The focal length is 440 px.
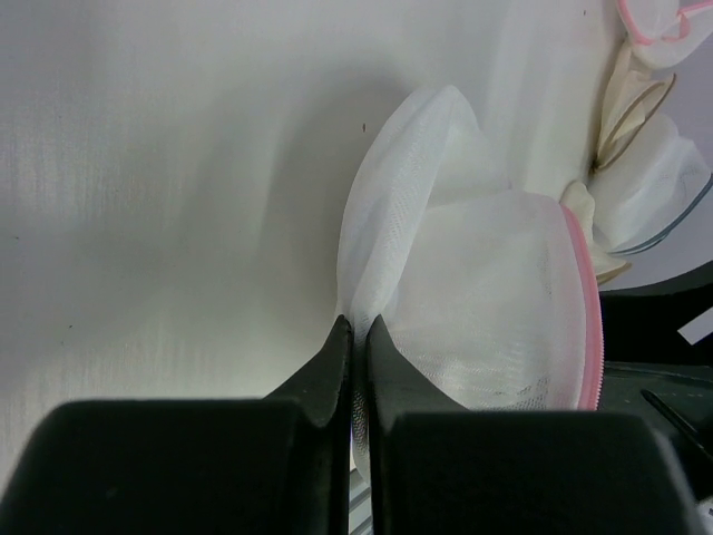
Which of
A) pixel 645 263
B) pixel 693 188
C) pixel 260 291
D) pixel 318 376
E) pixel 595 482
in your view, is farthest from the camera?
pixel 645 263

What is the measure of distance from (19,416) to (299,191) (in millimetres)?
117

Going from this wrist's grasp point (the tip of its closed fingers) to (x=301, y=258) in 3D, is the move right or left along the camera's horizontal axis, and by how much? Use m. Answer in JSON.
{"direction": "left", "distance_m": 0.025}

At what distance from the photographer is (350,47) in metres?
0.182

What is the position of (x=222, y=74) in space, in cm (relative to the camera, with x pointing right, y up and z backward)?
(-4.5, 6.3, -13.9)

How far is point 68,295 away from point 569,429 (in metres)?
0.131

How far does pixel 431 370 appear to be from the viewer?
6.31 inches

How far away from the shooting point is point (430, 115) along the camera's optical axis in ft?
0.563

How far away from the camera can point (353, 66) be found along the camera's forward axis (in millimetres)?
187

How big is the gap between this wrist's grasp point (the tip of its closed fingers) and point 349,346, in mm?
36

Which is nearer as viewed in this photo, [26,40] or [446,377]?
[26,40]

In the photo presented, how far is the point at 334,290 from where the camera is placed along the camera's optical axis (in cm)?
21.7

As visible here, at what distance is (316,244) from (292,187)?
0.031 meters

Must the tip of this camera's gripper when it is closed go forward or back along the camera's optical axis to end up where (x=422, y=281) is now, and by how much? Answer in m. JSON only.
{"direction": "forward", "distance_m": 0.028}

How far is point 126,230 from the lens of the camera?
0.421 ft

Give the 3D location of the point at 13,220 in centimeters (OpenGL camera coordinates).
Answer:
(-8.6, 1.2, -10.6)

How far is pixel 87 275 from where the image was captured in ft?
0.403

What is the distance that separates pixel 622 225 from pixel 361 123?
0.526 m

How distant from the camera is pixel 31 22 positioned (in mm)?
99

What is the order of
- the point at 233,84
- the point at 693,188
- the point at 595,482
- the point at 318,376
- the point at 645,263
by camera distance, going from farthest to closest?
the point at 645,263 → the point at 693,188 → the point at 233,84 → the point at 318,376 → the point at 595,482

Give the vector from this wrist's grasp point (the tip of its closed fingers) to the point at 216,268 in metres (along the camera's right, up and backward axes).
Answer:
(-0.051, 0.019, -0.008)

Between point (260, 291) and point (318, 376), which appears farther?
point (260, 291)

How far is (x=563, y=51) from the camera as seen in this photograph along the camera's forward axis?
0.401 m

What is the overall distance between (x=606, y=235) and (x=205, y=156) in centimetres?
61.0

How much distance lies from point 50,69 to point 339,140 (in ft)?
0.362

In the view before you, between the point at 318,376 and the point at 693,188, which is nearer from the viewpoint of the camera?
the point at 318,376

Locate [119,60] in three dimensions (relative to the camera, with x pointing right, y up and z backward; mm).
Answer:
(-65, 56, -115)
